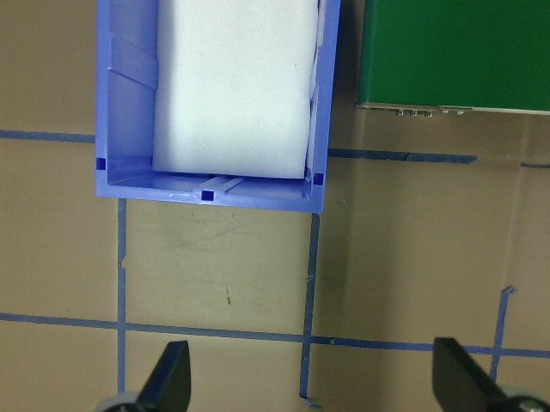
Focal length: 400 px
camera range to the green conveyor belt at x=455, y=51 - 379 mm
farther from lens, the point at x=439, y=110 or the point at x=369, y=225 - The point at x=369, y=225
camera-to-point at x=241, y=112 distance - 437 mm
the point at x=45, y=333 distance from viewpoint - 520 mm
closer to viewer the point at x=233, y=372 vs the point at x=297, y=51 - The point at x=297, y=51
